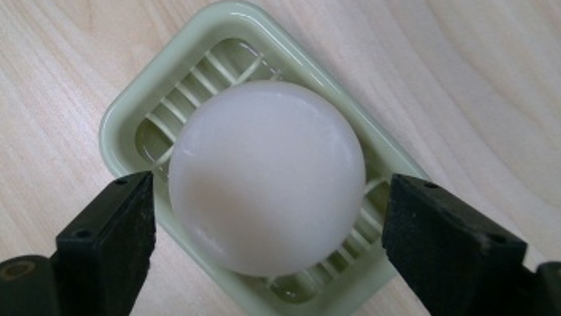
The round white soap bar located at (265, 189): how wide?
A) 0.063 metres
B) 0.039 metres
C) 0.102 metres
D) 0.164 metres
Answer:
A)
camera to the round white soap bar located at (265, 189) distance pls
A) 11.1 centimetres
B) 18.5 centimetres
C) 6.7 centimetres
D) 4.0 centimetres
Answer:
A)
